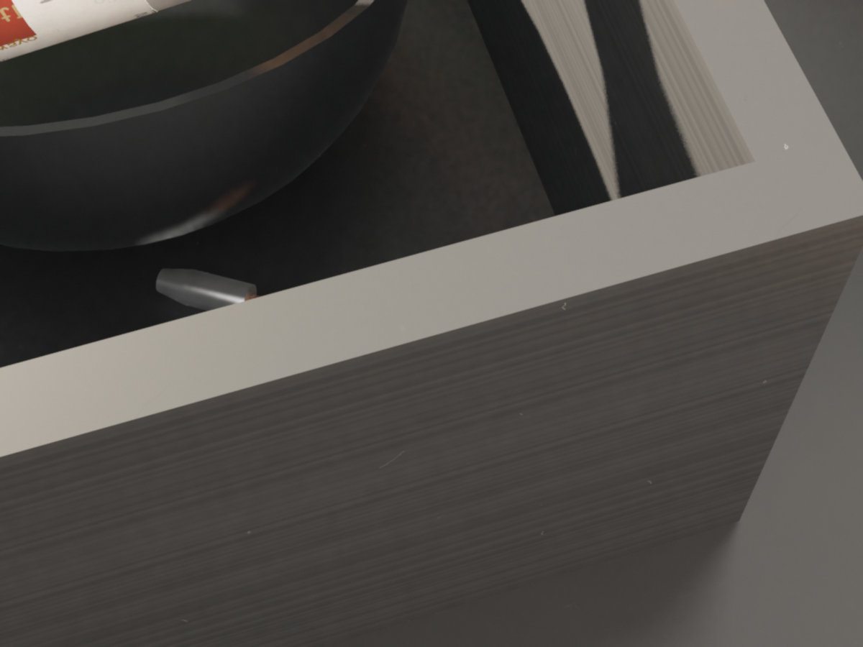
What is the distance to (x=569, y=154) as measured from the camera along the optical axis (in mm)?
297

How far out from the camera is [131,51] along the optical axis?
0.35 m

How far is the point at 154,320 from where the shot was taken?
31.9cm

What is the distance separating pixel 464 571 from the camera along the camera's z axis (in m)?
0.27

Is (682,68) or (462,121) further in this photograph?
(462,121)

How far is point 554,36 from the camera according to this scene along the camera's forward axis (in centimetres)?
28.3

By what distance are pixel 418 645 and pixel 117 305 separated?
0.349 ft

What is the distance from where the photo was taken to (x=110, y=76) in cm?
34.9

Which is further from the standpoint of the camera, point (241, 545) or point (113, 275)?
point (113, 275)

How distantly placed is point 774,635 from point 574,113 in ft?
0.37

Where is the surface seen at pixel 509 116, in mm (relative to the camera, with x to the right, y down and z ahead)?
(19, -51, 343)

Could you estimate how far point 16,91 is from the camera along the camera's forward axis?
34.2 cm

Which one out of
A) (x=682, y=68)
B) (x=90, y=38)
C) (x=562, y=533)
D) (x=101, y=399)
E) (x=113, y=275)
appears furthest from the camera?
(x=90, y=38)

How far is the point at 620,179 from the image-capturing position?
0.26 metres

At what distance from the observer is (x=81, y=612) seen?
22.9 centimetres

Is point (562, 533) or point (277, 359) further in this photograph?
point (562, 533)

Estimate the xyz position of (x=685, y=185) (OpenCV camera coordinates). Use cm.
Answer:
(3.5, -1.9, 19.1)

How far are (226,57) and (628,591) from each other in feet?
0.54

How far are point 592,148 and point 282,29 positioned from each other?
10.2cm

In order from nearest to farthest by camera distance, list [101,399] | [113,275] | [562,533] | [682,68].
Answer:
1. [101,399]
2. [682,68]
3. [562,533]
4. [113,275]

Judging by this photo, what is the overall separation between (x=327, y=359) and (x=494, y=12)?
0.571ft

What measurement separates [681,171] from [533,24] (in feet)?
0.28

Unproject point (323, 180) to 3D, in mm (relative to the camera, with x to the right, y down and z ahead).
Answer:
(-26, -35, 336)
